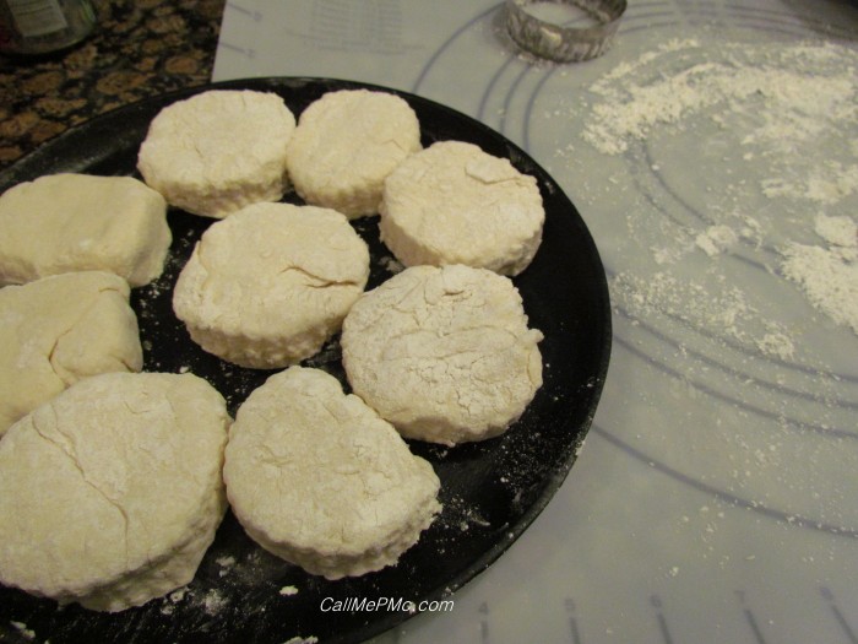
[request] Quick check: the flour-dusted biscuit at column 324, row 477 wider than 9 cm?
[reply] no
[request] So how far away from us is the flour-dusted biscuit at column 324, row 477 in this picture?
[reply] approx. 22.2 cm
